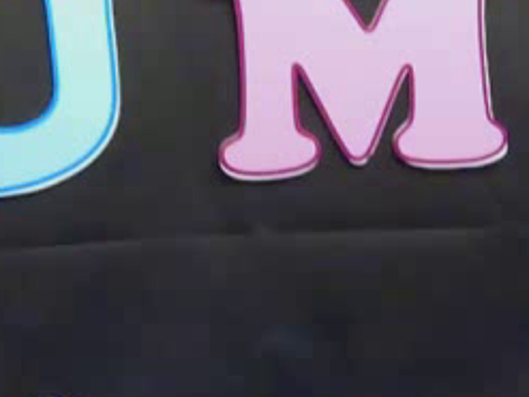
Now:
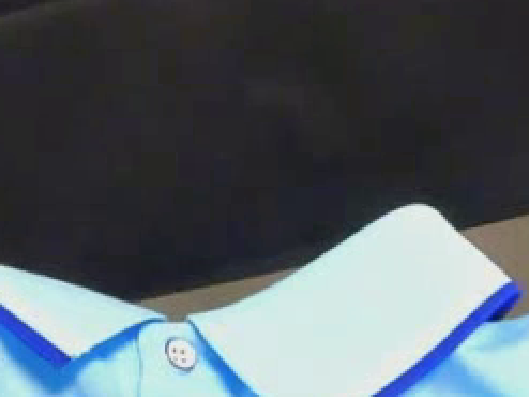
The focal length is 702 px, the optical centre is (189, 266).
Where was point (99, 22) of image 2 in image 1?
[146, 260]
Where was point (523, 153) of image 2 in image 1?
[479, 391]
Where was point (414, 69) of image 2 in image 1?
[399, 322]
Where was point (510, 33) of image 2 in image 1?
[487, 293]
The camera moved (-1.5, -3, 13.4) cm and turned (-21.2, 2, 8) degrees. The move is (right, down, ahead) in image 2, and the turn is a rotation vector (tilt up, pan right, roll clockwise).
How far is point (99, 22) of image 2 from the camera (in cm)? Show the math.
Same point in image 1: (146, 260)
Lens distortion: too large to triangulate
Estimated depth ≈ 57.1 cm
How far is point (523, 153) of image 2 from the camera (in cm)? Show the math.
Same point in image 1: (479, 391)
Lens distortion: too large to triangulate
Estimated depth ≈ 74.3 cm
